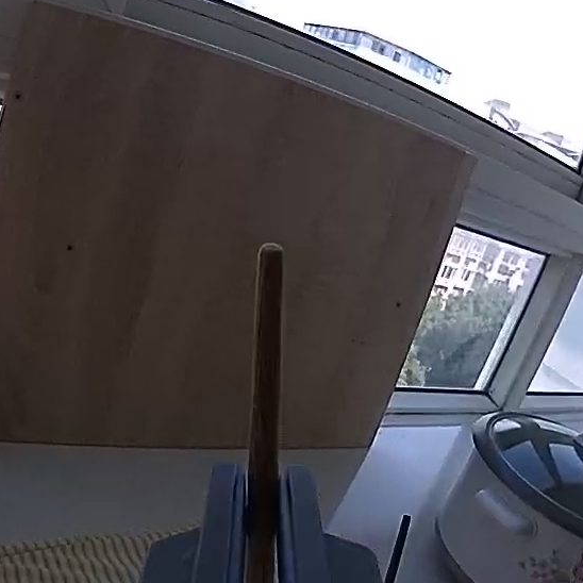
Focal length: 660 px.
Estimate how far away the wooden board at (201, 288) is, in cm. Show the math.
True size ≈ 41.6 cm
Opposite edges: (164, 448), (254, 66)
Size in pixels = √((254 - 164)² + (448 - 66)²) = 392 px
Distance = focal length · true size / size in pixels = 660 · 41.6 / 392 = 70.0 cm
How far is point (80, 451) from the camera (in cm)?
65.7
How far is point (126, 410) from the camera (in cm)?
67.8
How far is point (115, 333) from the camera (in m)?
0.64
